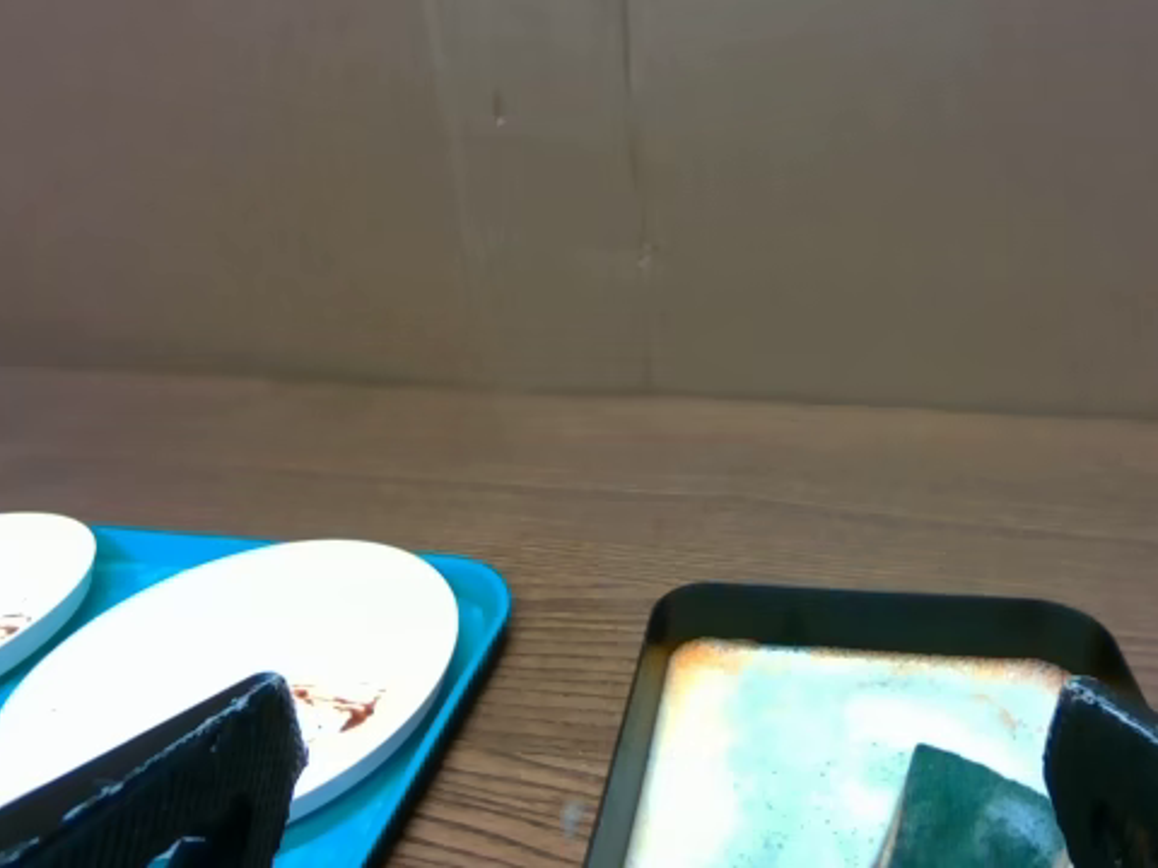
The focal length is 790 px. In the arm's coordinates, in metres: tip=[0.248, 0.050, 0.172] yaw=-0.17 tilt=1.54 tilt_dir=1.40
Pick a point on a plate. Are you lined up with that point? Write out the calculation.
Plate: pixel (324, 611)
Where the gripper would land, going straight down: below the image
Gap right in the image ≈ -0.192 m
Gap up in the image ≈ 0.258 m
Image right, in the arm's axes = (cos(yaw), sin(yaw)) = (cos(-0.17), sin(-0.17)) = (0.986, -0.169)
Image up, in the arm's axes = (-sin(yaw), cos(yaw)) = (0.169, 0.986)
Move = gap right × image right + gap up × image up = -0.192 × (0.986, -0.169) + 0.258 × (0.169, 0.986) = (-0.146, 0.287) m
Goal = tip + move = (0.248, 0.050) + (-0.146, 0.287) = (0.102, 0.337) m
Distance to move = √((-0.146)² + 0.287²) = 0.322 m
Lined up (within 0.02 m)? 0.322 ≥ 0.02, so no
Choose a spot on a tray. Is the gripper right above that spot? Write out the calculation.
Tray: pixel (346, 833)
Where the gripper would land, going straight down: below the image
Gap right in the image ≈ -0.129 m
Gap up in the image ≈ 0.123 m
Image right, in the arm's axes = (cos(yaw), sin(yaw)) = (cos(-0.17), sin(-0.17)) = (0.986, -0.169)
Image up, in the arm's axes = (-sin(yaw), cos(yaw)) = (0.169, 0.986)
Move = gap right × image right + gap up × image up = -0.129 × (0.986, -0.169) + 0.123 × (0.169, 0.986) = (-0.106, 0.143) m
Goal = tip + move = (0.248, 0.050) + (-0.106, 0.143) = (0.142, 0.193) m
Distance to move = √((-0.106)² + 0.143²) = 0.178 m
Lined up (within 0.02 m)? 0.178 ≥ 0.02, so no
